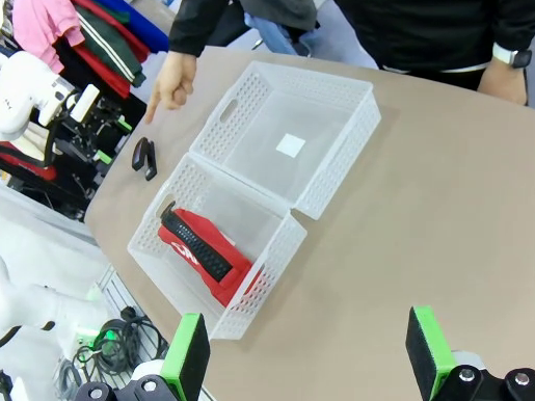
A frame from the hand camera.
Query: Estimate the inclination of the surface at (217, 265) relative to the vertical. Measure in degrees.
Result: 64 deg
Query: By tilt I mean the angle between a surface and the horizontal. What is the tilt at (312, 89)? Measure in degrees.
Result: 78 deg
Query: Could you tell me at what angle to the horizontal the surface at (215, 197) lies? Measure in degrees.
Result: 1 deg
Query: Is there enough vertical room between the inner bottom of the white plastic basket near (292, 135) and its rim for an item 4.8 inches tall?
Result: nope
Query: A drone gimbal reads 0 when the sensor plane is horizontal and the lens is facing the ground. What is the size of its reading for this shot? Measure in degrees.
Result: 44 deg
